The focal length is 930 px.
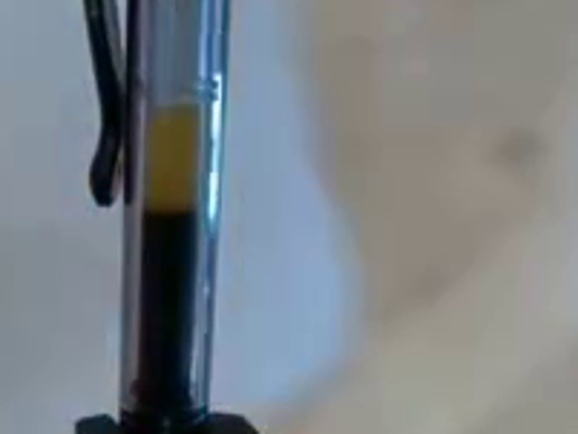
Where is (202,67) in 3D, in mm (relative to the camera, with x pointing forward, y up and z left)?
(95, 15, 9)

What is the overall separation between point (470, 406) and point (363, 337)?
52mm

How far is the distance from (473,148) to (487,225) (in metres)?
0.024

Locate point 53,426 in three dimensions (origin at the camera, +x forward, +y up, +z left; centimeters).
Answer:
(20.4, -4.8, 5.3)

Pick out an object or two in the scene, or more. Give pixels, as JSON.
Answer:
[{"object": "clear barrel", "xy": [165, 133]}]

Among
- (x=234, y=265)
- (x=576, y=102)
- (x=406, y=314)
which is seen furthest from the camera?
(x=576, y=102)

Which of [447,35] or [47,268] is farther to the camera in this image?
[447,35]

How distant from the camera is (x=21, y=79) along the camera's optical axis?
0.636 feet

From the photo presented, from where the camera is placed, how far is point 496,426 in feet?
1.011

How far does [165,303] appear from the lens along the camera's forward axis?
98 mm

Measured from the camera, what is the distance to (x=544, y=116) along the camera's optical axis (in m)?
0.311

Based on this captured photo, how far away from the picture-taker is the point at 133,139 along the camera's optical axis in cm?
9.6

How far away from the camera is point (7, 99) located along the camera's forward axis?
0.630ft

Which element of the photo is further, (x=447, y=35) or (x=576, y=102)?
(x=576, y=102)

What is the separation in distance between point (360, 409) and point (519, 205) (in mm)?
83

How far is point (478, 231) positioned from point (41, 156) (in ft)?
0.480

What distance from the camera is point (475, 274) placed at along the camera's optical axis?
0.297m

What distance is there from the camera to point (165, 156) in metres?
0.095
